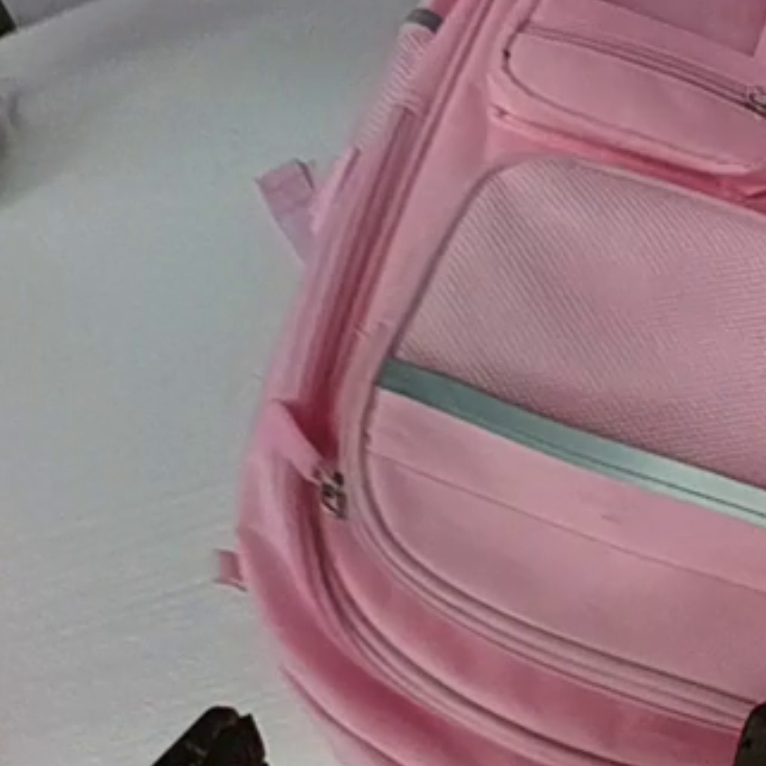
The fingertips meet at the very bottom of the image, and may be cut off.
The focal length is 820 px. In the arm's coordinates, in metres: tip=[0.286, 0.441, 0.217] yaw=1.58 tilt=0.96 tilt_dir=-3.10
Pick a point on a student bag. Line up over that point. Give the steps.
Student bag: at (717, 452)
Going straight down, the gripper lands at: (535, 745)
Offset right in the image ≈ 0.054 m
Offset up in the image ≈ 0.080 m
Image right, in the arm's axes = (cos(yaw), sin(yaw)) = (cos(1.58), sin(1.58)) = (-0.009, 1.000)
Image up, in the arm's axes = (-sin(yaw), cos(yaw)) = (-1.000, -0.009)
Move = offset right × image right + offset up × image up = 0.054 × (-0.009, 1.000) + 0.080 × (-1.000, -0.009) = (-0.080, 0.053) m
Goal = tip + move = (0.286, 0.441) + (-0.080, 0.053) = (0.206, 0.494) m
Distance to move = √((-0.080)² + 0.053²) = 0.096 m
Lined up before the move (within 0.02 m)? 0.096 ≥ 0.02, so no
